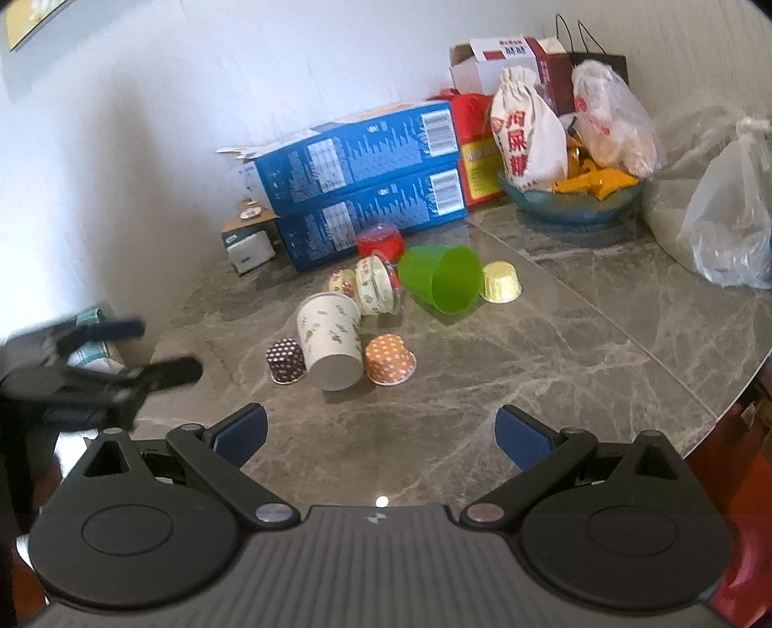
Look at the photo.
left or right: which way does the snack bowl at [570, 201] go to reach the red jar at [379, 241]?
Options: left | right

left

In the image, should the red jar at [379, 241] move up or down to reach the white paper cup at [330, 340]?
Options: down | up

down

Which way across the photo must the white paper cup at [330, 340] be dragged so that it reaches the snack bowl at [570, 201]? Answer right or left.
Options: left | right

right

